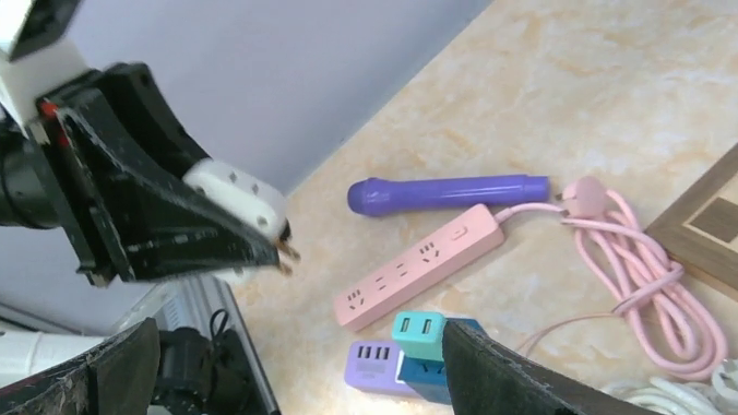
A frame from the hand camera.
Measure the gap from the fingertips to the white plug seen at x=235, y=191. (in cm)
11.5
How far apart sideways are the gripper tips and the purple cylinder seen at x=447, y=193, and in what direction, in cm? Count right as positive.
15.4
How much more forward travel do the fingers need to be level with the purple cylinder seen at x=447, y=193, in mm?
320
